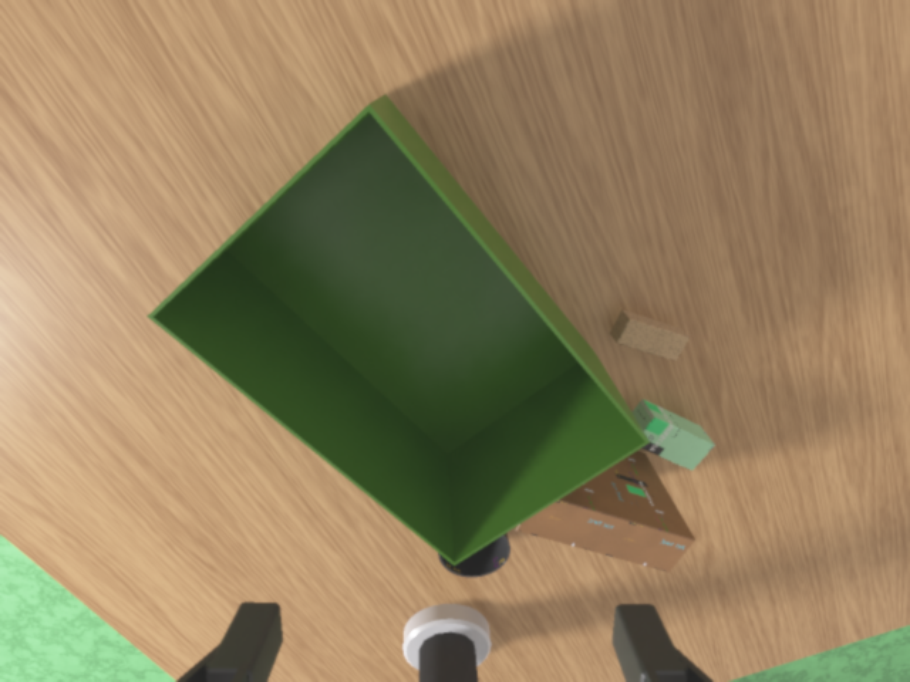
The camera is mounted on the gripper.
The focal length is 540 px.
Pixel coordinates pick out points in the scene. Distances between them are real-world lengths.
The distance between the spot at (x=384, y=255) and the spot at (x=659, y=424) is 25.0cm.
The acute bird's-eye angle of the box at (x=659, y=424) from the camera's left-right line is 28 deg.
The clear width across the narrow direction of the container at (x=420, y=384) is 14.8cm.
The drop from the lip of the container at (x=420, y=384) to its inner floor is 11.4cm.
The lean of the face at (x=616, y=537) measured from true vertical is 90 deg.
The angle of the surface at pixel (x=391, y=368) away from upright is 90 deg.
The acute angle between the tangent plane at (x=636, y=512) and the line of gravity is 0 deg.
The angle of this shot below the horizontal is 63 deg.
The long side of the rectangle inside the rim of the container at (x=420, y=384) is 23.7cm.
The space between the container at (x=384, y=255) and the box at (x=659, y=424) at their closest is 6.3cm.
